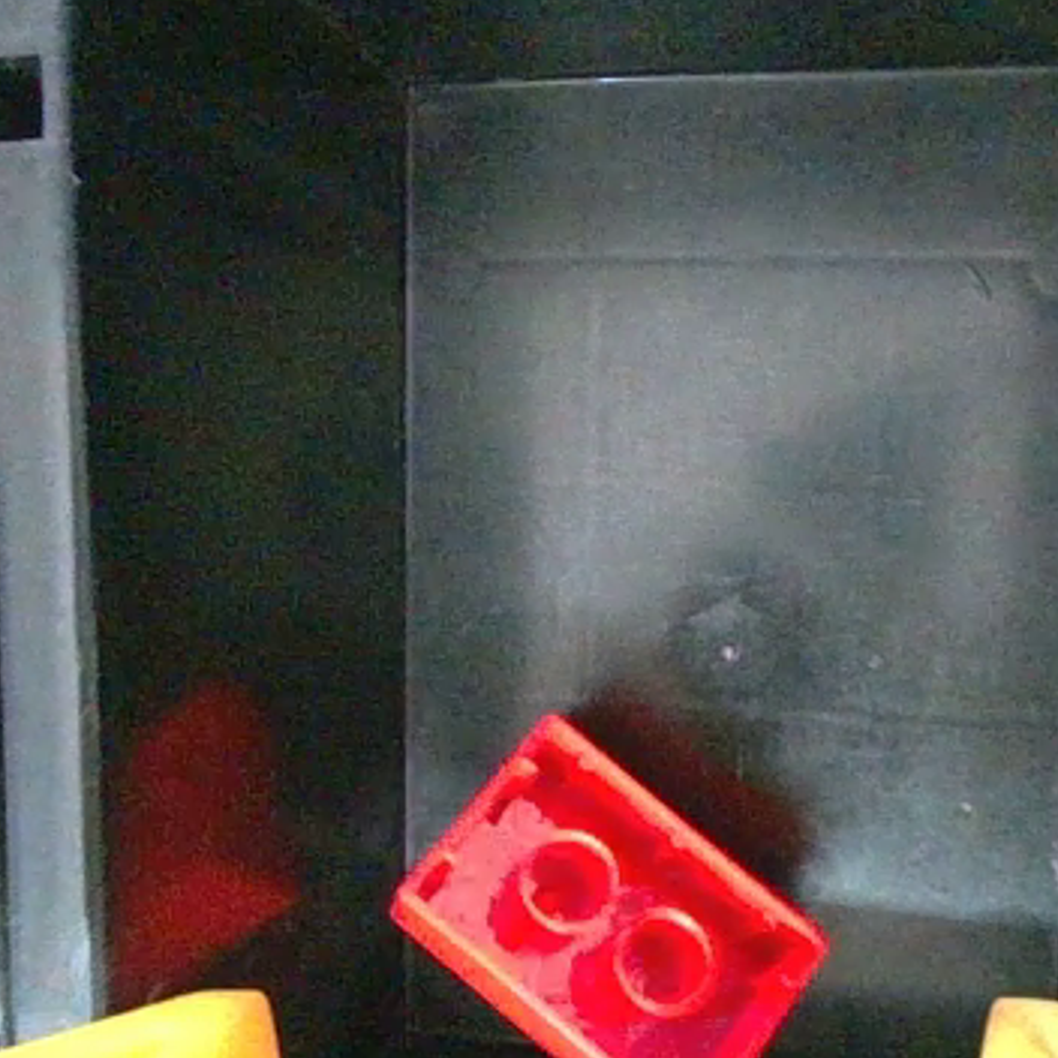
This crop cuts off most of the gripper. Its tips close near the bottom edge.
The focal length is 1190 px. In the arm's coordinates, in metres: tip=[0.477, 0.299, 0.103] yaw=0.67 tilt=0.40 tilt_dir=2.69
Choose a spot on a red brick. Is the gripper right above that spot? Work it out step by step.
Red brick: at (608, 930)
Where the gripper would land: (718, 833)
Gap right in the image: about -0.014 m
Gap up in the image: about -0.013 m
Image right, in the arm's axes = (cos(yaw), sin(yaw)) = (cos(0.67), sin(0.67)) = (0.784, 0.621)
Image up, in the arm's axes = (-sin(yaw), cos(yaw)) = (-0.621, 0.784)
Move = gap right * image right + gap up * image up = -0.014 * (0.784, 0.621) + (-0.013) * (-0.621, 0.784) = (-0.003, -0.019) m
Target = tip + move = (0.477, 0.299) + (-0.003, -0.019) = (0.474, 0.280) m
Length of the move = sqrt((-0.003)^2 + (-0.019)^2) = 0.019 m
Lined up (within 0.02 m)? 0.019 < 0.02, so yes
